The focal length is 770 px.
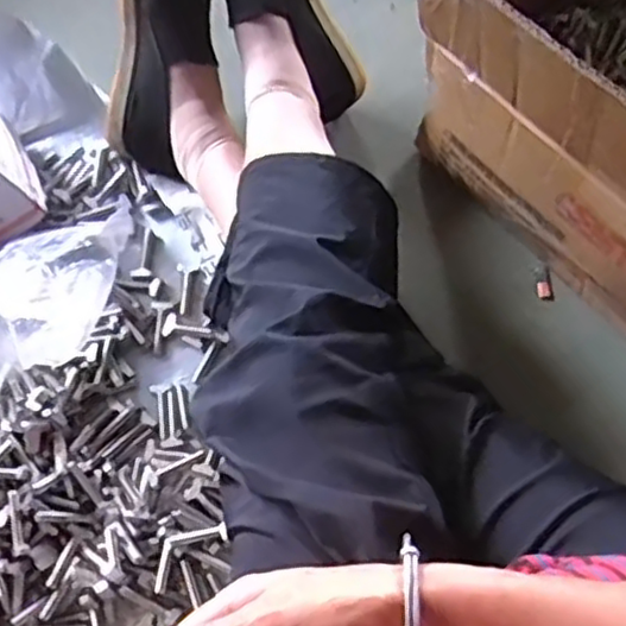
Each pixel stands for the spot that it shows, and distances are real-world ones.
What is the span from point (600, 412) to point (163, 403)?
1.324 feet

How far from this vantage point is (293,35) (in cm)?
74.1

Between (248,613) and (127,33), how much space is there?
60.2 centimetres

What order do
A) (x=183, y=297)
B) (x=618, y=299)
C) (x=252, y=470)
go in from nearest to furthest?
(x=252, y=470)
(x=618, y=299)
(x=183, y=297)

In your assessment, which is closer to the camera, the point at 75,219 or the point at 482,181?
the point at 482,181

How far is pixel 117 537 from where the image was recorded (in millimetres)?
673

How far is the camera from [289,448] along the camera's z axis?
43.8 cm

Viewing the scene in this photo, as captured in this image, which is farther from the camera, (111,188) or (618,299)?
(111,188)

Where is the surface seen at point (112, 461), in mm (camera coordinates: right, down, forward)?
(-176, 134, 712)

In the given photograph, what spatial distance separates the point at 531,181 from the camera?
0.650m

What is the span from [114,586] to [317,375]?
12.81 inches

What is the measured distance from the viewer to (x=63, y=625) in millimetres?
660

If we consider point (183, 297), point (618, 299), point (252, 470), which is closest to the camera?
point (252, 470)

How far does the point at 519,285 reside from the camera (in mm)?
745

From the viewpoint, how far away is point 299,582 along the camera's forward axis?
0.343 meters

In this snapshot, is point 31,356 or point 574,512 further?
point 31,356

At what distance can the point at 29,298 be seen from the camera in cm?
65.9

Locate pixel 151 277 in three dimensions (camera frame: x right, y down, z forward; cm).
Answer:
(-15.6, -3.3, 79.6)

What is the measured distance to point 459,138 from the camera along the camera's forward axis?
706 mm

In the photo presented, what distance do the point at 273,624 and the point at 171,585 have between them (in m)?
0.362

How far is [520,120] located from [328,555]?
386 mm

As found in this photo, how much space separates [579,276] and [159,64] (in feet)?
1.431

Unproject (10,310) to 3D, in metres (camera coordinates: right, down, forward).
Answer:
(-0.238, 0.000, 0.656)
